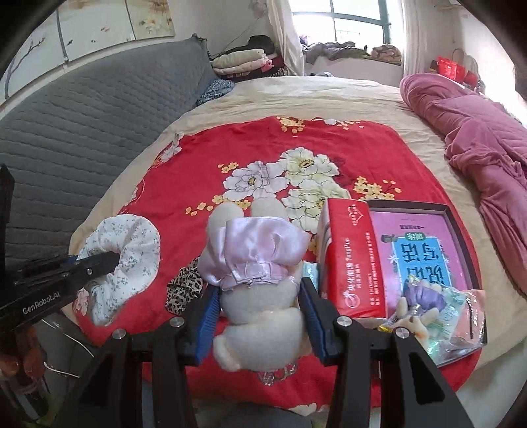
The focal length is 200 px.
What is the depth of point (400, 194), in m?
0.38
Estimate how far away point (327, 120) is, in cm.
60.6
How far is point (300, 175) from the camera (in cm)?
46.1
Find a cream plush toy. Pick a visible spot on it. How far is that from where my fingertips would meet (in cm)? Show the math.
Where the fingertips would meet: pixel (263, 285), depth ~ 12.9 cm
Cream plush toy: pixel (251, 256), depth ~ 10.6 cm
Ahead = object depth - fingertip depth = 10.6 - 12.9 = -2.3 cm
Right of the fingertips ~ -0.6 cm
Down from the fingertips ~ -2.3 cm
Total distance = sqrt(ahead**2 + right**2 + down**2) = sqrt((-2.3)**2 + (-0.6)**2 + (-2.3)**2) = 3.3 cm
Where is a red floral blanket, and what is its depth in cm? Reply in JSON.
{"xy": [304, 162], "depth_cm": 48.6}
